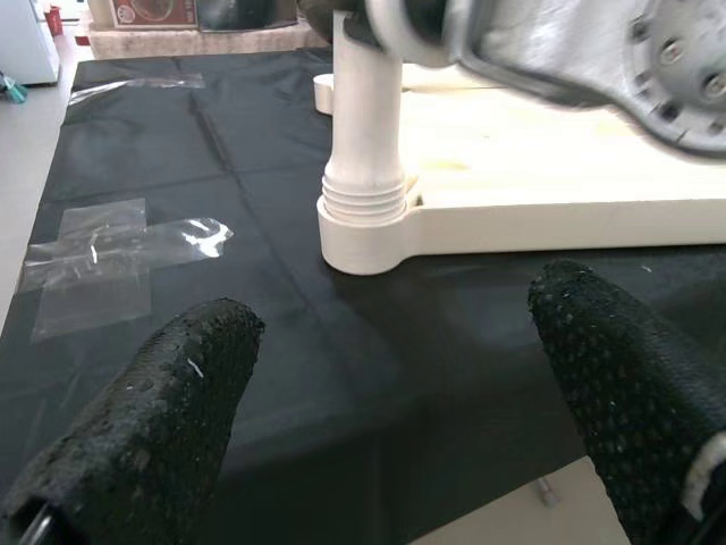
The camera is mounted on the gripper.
[request] How far off is the spot at pixel (508, 351) from whoever took this picture? No need to be exact. Don't use digits.
[reply] twenty-three centimetres
[request] Camera distance of the spot at pixel (236, 142)? No need to be exact. Don't use digits.
[reply] forty-five centimetres
[request] The spot at pixel (327, 434) — depth? No need to be exact. Don't use digits.
[reply] twenty centimetres
[request] Find the depth of the spot at pixel (60, 248). No need to be exact. Don't use digits.
[reply] thirty centimetres
[request] The spot at pixel (508, 351) from the spot at pixel (356, 84), distance? No need to be exact. Don't use digits.
[reply] fifteen centimetres
[request] Checking: how far is the spot at pixel (356, 84) from my camera right now? No need to be exact. Don't use digits.
[reply] twenty-two centimetres
[request] Give the depth of the spot at pixel (359, 311) relative to the camera. No need to be exact. Don't use digits.
[reply] twenty-five centimetres
[request] Report the depth value at the spot at pixel (663, 49). No need to be exact. Don't use digits.
[reply] thirteen centimetres
